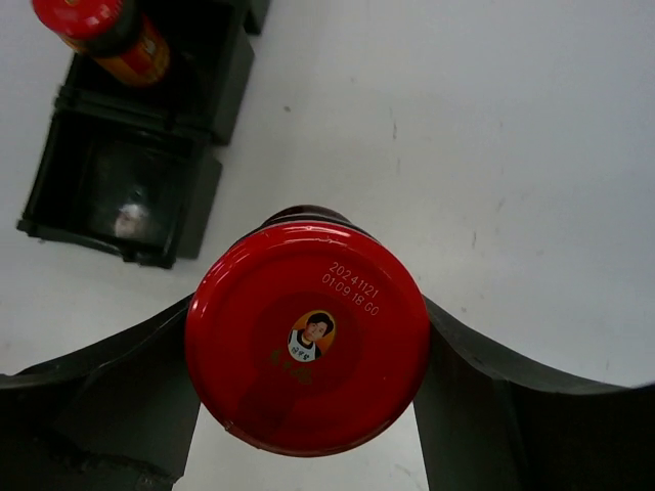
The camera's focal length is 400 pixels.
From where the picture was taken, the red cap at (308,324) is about 109 mm away.
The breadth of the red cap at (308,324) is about 66 mm.
